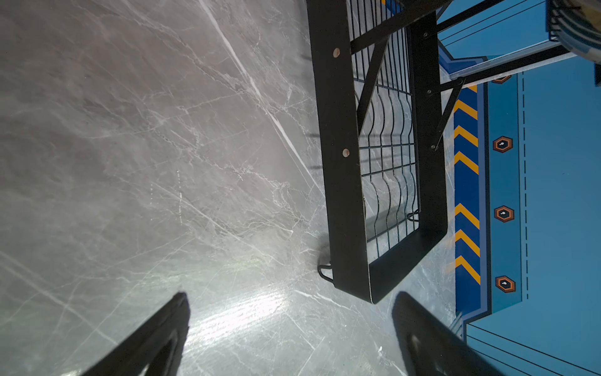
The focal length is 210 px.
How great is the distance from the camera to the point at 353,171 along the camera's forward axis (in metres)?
0.213

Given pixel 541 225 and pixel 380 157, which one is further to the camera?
pixel 541 225

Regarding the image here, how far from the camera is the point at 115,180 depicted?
0.489 feet

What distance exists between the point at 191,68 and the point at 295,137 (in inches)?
4.81

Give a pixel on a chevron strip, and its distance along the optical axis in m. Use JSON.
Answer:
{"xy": [467, 182], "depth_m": 0.702}

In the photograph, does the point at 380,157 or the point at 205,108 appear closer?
the point at 205,108

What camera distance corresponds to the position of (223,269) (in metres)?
0.197

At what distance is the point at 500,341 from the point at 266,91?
37.10 inches

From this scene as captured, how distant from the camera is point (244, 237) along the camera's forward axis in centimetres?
21.1

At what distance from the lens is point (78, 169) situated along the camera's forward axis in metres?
0.137

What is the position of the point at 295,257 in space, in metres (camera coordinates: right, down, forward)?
(0.002, 0.081, 0.251)

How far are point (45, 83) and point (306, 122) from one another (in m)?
0.217

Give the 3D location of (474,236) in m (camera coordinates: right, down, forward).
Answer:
(0.590, 0.158, 0.687)

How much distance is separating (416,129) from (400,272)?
0.269m

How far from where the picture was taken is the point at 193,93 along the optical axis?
0.182 metres

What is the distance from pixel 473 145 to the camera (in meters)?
0.694

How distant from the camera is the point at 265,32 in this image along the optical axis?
8.99 inches

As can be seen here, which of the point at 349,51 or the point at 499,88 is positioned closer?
the point at 349,51
